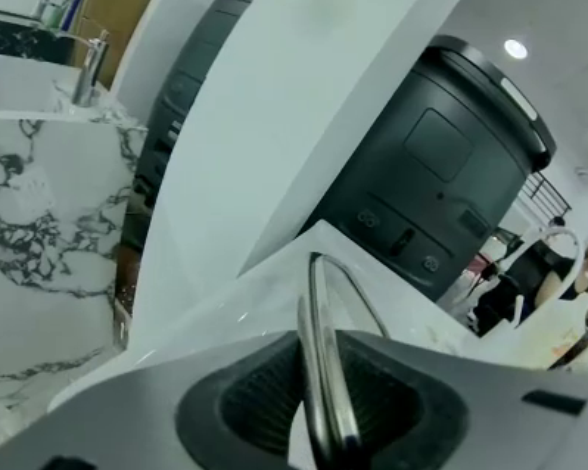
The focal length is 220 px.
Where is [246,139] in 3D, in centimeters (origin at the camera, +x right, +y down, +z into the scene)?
(-6.4, -12.6, 27.6)

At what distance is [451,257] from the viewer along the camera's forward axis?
0.527 meters

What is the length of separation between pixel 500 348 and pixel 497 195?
0.385 m

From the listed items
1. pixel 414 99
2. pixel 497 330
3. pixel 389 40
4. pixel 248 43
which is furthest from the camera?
pixel 414 99

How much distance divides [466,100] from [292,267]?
1.786 feet

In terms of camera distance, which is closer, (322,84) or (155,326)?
(322,84)

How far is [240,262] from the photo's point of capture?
0.323 m

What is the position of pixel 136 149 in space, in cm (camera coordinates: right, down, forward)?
(-29.9, -15.4, 35.5)

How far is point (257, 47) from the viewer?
239 mm

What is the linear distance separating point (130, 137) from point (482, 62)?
2.391 ft

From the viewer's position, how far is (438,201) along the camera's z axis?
0.480 metres

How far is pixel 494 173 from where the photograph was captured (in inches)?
16.75

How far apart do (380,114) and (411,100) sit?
0.270 ft

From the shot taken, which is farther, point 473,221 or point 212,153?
point 473,221

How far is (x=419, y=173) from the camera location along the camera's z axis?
0.469 meters

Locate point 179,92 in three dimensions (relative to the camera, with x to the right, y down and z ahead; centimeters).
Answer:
(-42.2, -50.2, 66.0)

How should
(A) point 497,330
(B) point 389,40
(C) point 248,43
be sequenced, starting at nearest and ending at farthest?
1. (B) point 389,40
2. (C) point 248,43
3. (A) point 497,330

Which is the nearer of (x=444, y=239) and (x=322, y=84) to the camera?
(x=322, y=84)

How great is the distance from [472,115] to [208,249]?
63.5 cm

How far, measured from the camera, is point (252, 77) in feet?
0.827

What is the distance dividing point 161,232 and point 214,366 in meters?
0.381

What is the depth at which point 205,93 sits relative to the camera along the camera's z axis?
0.284 metres

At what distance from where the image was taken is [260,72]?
24.7 centimetres
